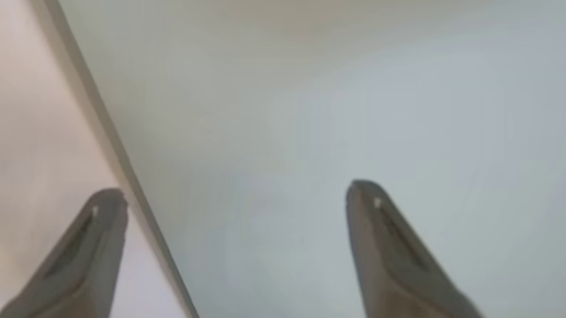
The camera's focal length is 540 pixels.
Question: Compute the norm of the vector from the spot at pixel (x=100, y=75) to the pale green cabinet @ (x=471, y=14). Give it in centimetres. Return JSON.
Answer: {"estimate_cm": 16.3}

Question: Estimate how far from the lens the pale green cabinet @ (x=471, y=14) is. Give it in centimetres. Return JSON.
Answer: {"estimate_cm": 22.3}

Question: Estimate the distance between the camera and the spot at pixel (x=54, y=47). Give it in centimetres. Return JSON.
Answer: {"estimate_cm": 22.8}

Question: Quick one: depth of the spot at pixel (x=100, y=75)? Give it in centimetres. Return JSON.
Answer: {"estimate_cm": 23.9}

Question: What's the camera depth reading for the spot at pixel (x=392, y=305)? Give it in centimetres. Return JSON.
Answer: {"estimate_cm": 8.6}

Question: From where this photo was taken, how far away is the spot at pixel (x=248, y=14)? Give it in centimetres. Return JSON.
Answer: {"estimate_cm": 21.9}

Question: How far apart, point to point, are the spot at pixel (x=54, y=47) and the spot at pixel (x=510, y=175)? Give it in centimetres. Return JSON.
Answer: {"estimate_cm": 23.7}

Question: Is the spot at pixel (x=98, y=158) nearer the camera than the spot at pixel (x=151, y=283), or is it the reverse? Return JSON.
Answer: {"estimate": "spot at pixel (x=98, y=158)"}

